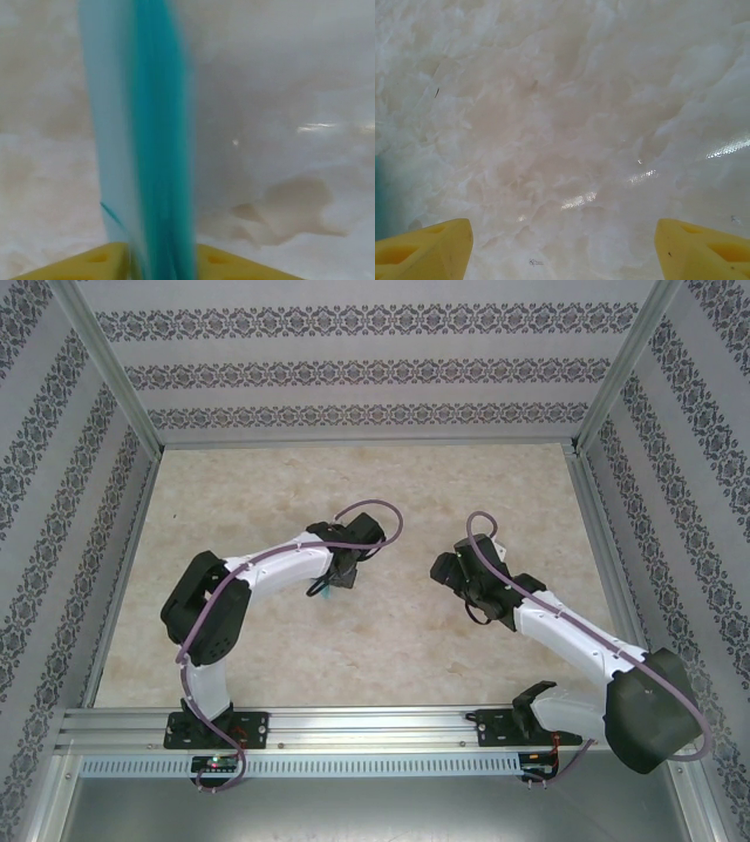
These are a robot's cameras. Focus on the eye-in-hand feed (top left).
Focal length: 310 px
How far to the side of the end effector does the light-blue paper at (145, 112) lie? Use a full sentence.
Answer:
Seen from the wrist camera, the light-blue paper at (145, 112) is offset from the fingertips by 0.006 m left.
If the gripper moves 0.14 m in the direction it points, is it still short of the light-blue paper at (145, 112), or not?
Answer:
no
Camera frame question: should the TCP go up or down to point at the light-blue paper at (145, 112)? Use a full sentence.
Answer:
Judging by the wrist camera, the tool tip reaches alignment with the light-blue paper at (145, 112) by moving up.
